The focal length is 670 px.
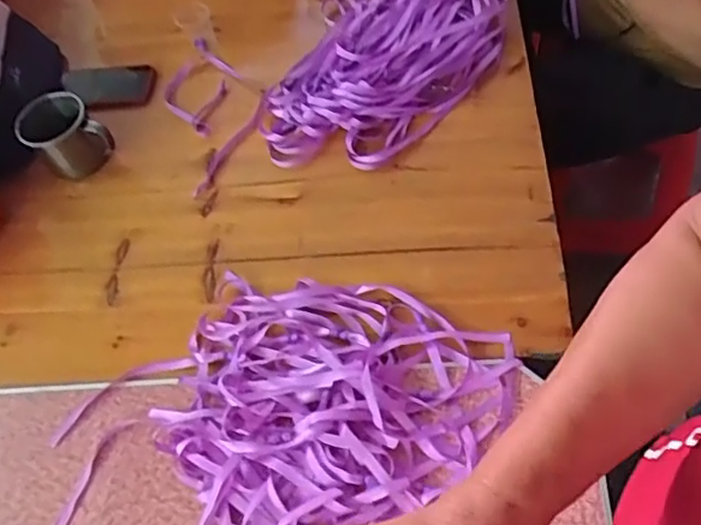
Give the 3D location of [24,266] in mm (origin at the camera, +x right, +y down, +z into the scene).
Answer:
(-397, 4, 845)

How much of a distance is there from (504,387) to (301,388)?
0.199m

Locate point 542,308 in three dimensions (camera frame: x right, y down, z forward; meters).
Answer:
(0.199, 0.047, 0.686)

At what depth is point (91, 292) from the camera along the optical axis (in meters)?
0.798

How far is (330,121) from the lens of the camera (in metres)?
0.853

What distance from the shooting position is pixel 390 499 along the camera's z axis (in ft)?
1.996

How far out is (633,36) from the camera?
989 millimetres

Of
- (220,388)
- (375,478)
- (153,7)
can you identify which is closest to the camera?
(375,478)

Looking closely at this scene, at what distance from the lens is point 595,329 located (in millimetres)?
348

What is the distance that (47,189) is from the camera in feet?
2.973

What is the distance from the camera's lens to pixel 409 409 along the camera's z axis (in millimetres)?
649

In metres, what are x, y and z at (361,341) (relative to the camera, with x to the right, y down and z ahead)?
(0.012, 0.082, 0.695)

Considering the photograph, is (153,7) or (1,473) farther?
(153,7)

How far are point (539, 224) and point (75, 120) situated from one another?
0.599 m

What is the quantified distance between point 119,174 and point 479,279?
19.61 inches

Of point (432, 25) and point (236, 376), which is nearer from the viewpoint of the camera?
point (236, 376)

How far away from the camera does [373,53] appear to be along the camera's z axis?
0.887m

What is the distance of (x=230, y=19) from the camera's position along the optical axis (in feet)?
3.452

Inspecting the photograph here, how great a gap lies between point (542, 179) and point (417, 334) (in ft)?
0.807

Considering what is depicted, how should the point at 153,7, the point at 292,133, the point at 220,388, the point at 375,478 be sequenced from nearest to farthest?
1. the point at 375,478
2. the point at 220,388
3. the point at 292,133
4. the point at 153,7

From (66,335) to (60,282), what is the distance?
78 mm

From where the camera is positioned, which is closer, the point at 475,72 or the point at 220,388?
the point at 220,388

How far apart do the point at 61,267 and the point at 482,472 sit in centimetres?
68.0
